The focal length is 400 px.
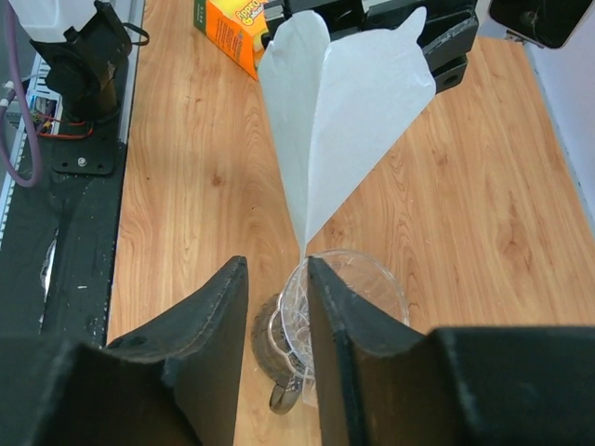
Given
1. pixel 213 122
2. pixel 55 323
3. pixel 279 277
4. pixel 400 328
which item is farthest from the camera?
pixel 213 122

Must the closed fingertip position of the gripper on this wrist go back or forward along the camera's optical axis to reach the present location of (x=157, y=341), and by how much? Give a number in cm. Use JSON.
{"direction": "back", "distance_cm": 7.7}

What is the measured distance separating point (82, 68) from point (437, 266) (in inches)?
19.32

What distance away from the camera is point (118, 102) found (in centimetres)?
51.1

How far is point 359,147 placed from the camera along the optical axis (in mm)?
183

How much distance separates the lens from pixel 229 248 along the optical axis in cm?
48.9

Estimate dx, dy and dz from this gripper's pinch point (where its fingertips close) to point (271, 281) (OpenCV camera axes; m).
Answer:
(-0.019, 0.054, 0.338)

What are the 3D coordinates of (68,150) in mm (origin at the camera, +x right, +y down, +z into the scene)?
(-281, -90, 475)

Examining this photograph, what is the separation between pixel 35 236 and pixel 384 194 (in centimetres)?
44.5

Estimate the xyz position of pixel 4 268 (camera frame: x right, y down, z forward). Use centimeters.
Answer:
(-31.5, 4.9, 41.2)

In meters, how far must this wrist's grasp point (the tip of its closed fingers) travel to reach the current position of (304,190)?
0.052

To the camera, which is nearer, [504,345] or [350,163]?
[504,345]

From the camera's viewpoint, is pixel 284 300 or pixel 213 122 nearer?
pixel 284 300

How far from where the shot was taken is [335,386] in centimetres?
7.3

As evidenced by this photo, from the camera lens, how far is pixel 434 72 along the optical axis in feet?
0.669

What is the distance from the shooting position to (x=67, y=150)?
1.557 ft

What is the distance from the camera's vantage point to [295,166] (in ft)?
0.615

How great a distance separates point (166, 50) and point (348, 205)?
35.2cm

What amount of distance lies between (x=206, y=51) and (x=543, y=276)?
60.0 cm

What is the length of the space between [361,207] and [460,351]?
0.532 metres

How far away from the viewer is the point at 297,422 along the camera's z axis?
43.4 cm

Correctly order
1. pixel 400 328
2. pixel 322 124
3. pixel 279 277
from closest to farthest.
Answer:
pixel 400 328 → pixel 322 124 → pixel 279 277

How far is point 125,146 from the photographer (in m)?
0.507

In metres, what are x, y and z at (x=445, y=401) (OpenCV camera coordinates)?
(0.012, 0.015, 0.033)

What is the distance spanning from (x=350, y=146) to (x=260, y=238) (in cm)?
33.5

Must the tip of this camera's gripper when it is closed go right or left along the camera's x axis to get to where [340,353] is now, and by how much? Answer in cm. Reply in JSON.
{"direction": "right", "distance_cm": 2.0}
